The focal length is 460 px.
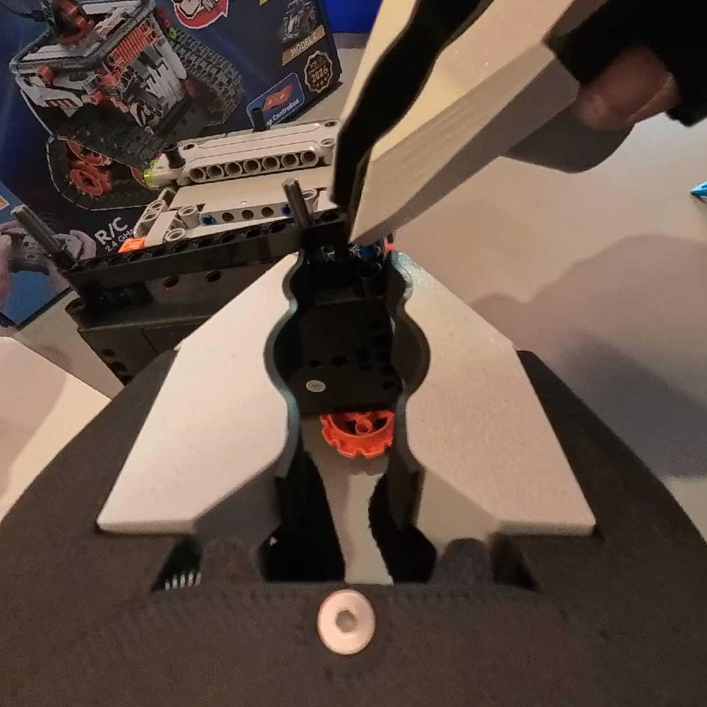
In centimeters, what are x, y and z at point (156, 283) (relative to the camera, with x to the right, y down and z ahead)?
(-6.4, -2.4, 14.7)

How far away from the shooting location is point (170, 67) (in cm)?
27.6

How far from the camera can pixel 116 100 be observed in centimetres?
26.6

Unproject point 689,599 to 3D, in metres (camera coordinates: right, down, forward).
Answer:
(0.040, 0.029, 0.059)

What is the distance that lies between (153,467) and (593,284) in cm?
22.1

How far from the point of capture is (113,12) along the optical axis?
9.50 inches

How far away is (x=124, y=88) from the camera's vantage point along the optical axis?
0.267 meters

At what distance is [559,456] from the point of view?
0.243 feet

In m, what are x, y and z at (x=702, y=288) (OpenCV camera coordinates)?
(0.162, -0.032, 0.212)

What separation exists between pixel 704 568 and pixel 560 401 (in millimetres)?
30

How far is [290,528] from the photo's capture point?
7.61 inches

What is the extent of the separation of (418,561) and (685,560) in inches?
5.29

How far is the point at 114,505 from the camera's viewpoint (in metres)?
0.067

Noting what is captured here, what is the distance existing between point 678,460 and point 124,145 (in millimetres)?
342

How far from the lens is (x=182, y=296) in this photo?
0.481 ft

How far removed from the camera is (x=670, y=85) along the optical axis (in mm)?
86
